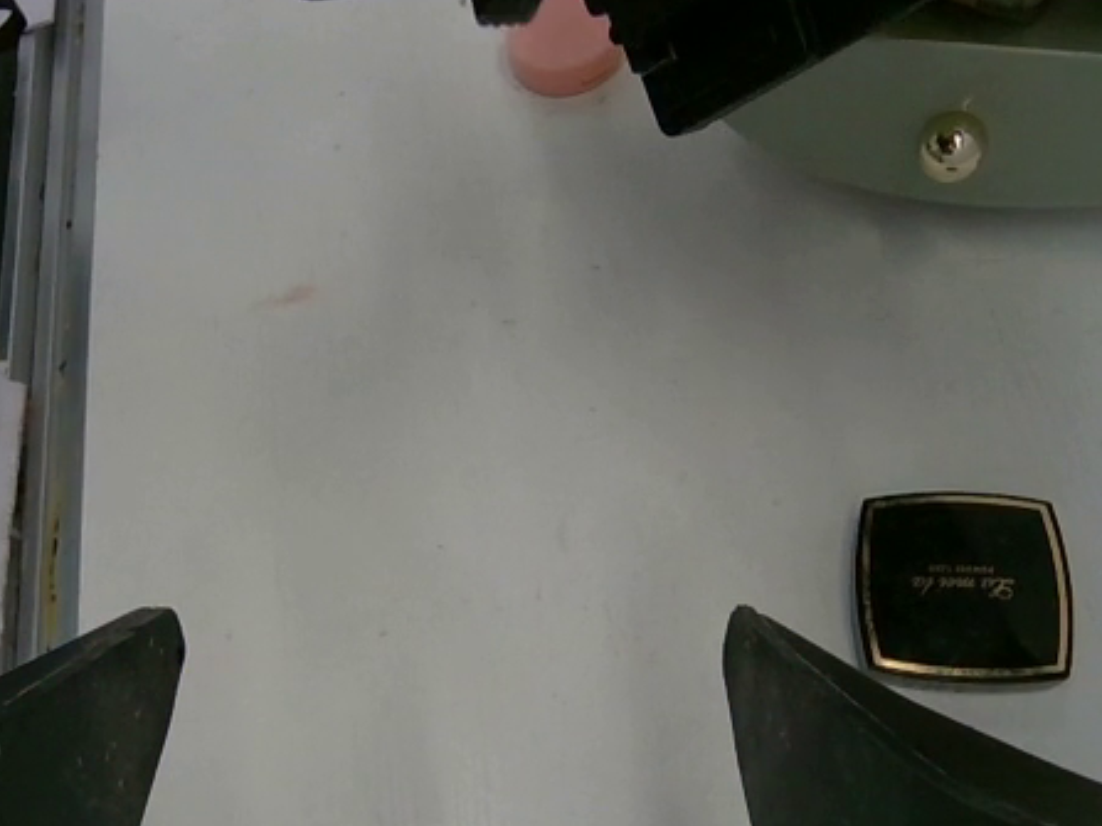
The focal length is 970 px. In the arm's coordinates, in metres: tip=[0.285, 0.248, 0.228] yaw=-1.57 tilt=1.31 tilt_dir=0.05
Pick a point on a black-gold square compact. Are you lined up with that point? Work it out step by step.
Black-gold square compact: at (965, 578)
Going straight down, the gripper lands at: (583, 816)
Offset right in the image ≈ 0.133 m
Offset up in the image ≈ 0.070 m
Image right, in the arm's axes = (cos(yaw), sin(yaw)) = (cos(-1.57), sin(-1.57)) = (0.001, -1.000)
Image up, in the arm's axes = (-sin(yaw), cos(yaw)) = (1.000, 0.001)
Move = offset right × image right + offset up × image up = 0.133 × (0.001, -1.000) + 0.070 × (1.000, 0.001) = (0.070, -0.133) m
Target = tip + move = (0.285, 0.248) + (0.070, -0.133) = (0.355, 0.115) m
Length of the move = √(0.070² + (-0.133)²) = 0.150 m
Lined up (within 0.02 m)? 0.150 ≥ 0.02, so no
